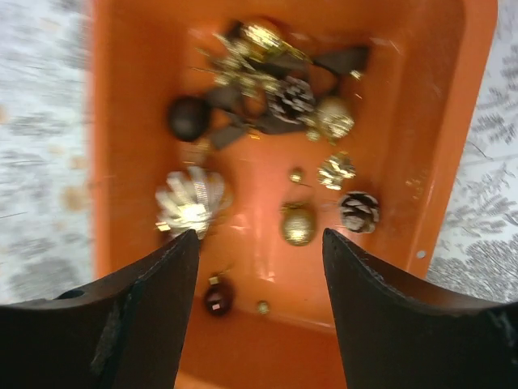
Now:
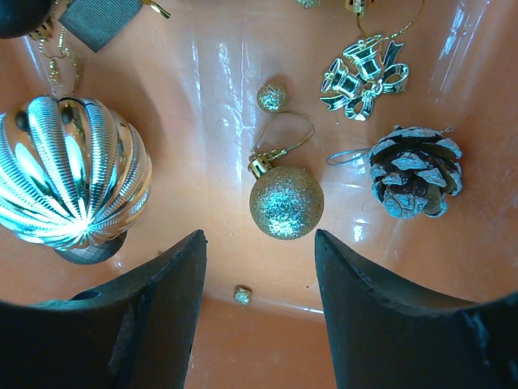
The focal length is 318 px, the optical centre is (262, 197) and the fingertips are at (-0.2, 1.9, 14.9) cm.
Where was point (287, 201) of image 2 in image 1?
[300, 223]
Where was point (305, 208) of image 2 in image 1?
[309, 227]
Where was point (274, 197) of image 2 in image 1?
[293, 221]
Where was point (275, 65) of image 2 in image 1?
[297, 163]
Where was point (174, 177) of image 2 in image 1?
[241, 215]
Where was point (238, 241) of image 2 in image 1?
[265, 262]
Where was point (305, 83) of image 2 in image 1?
[310, 172]
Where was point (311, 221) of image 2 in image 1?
[310, 234]
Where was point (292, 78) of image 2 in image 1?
[305, 169]
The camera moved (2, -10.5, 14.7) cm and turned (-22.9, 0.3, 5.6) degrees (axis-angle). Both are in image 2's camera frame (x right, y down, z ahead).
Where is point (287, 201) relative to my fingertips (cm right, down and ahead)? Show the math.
In image 1: (300, 223)
Lens distortion: small
With the camera's turn undone = (300, 223) rotated by (22.9, -0.3, -5.6) degrees = (296, 88)
Disparity in y = 88 − 201 = -113 px
Pixels from centre = 88 − 197 = -109 px
Depth = (focal length × move down − pixels from centre × move ahead) / disparity = (318 × (-10.5) − (-109) × 14.7) / (-113) = (-3339 − (-1602.3)) / (-113) = -1736.7 / (-113) = 15.4 cm
Right of the camera = (x − centre x) × depth / focal length = (287 − 262) × 15.4 / 318 = 1.2 cm
Down from the camera = (y − centre y) × depth / focal length = (201 − 197) × 15.4 / 318 = 0.2 cm
Offset = (right, down, depth) − fingertips = (1.2, 0.2, 15.4) − (-0.2, 1.9, 14.9) = (1.4, -1.7, 0.5) cm
Would closing now pinch that exact spot? no
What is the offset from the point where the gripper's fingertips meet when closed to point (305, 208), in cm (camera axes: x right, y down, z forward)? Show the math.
In image 1: (309, 227)
Lens distortion: small
With the camera's turn undone = (309, 227) rotated by (22.9, -0.3, -5.6) degrees = (306, 92)
Disparity in y = 92 − 208 = -116 px
Pixels from centre = 92 − 197 = -105 px
Depth = (focal length × move down − pixels from centre × move ahead) / disparity = (318 × (-10.5) − (-105) × 14.7) / (-116) = (-3339 − (-1543.5)) / (-116) = -1795.5 / (-116) = 15.5 cm
Right of the camera = (x − centre x) × depth / focal length = (305 − 262) × 15.5 / 318 = 2.1 cm
Down from the camera = (y − centre y) × depth / focal length = (208 − 197) × 15.5 / 318 = 0.5 cm
Offset = (right, down, depth) − fingertips = (2.1, 0.5, 15.5) − (-0.2, 1.9, 14.9) = (2.3, -1.4, 0.6) cm
Would closing now pinch that exact spot? maybe
